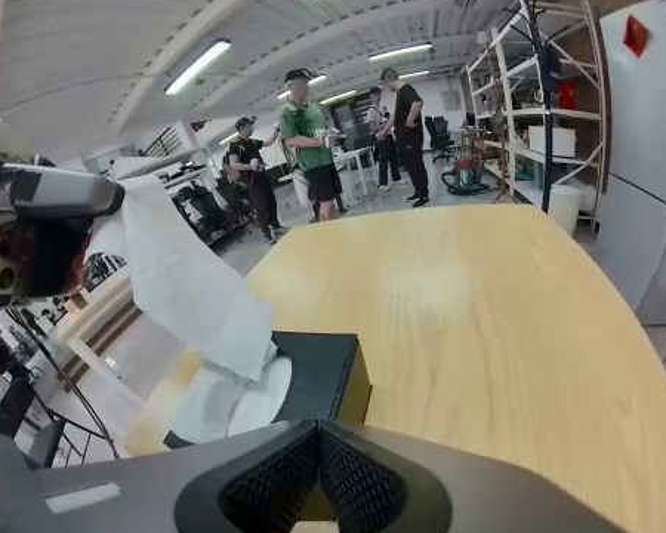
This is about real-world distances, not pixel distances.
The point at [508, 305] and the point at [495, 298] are 1.8 centimeters apart.
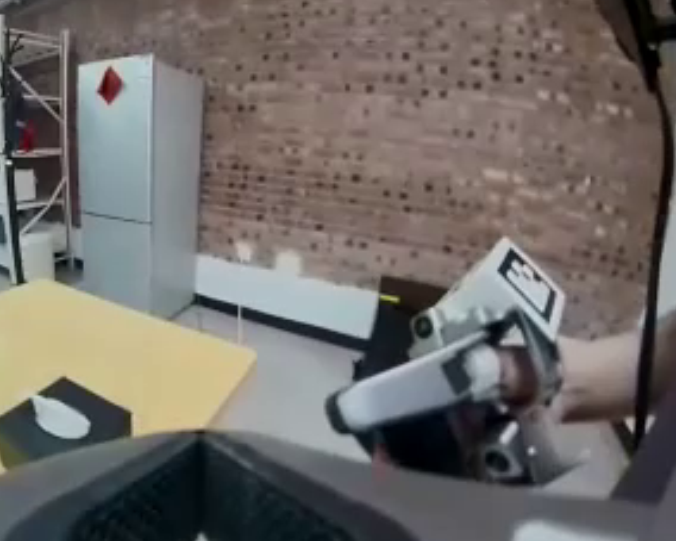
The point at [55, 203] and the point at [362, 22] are 262.4 centimeters apart.
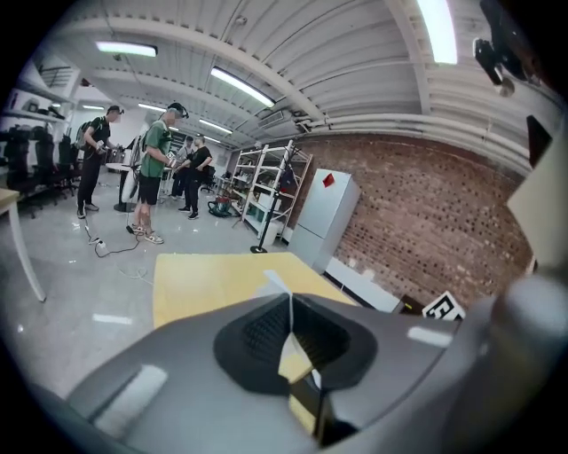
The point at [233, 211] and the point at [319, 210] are 281.4 centimeters apart.
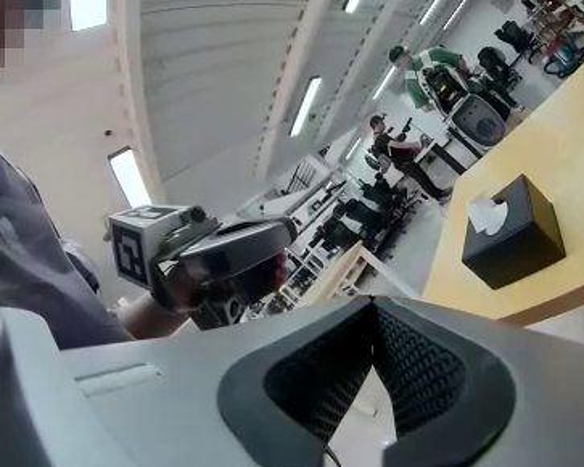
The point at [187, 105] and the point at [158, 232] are 264.1 centimeters apart.
